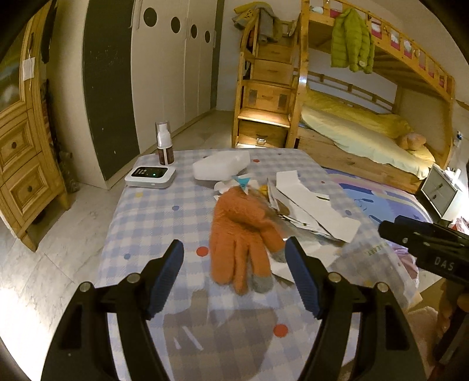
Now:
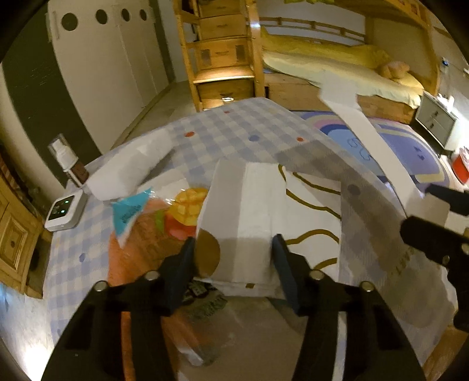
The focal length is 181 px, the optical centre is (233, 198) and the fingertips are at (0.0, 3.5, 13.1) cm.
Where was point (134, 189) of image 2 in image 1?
[231, 179]
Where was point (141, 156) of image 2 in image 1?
[236, 162]
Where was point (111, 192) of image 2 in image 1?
[213, 175]
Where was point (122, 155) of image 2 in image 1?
[224, 157]
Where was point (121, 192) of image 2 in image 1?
[222, 177]
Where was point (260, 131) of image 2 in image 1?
[299, 171]
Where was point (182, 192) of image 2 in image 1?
[263, 186]
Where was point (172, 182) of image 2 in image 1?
[253, 181]
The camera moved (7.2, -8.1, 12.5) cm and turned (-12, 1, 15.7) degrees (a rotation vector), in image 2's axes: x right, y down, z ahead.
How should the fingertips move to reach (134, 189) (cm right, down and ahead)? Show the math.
In image 1: (231, 179)
Lens distortion: too large to triangulate
Estimated depth: about 15.6 cm
Right of the camera: about -9.7 cm
Down from the camera: about -0.8 cm
From the fingertips = (right, down, depth) - fingertips = (-9.7, -0.8, 15.6) - (0.0, 3.5, 13.1) = (-9.7, -4.3, 2.5) cm
Between the fingers? no
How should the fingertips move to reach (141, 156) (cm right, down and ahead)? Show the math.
In image 1: (236, 162)
Lens distortion: too large to triangulate
Estimated depth: about 16.3 cm
Right of the camera: about -9.3 cm
Down from the camera: about -4.2 cm
From the fingertips = (right, down, depth) - fingertips = (-9.3, -4.2, 16.3) - (0.0, 3.5, 13.1) = (-9.3, -7.7, 3.2) cm
Between the fingers? no
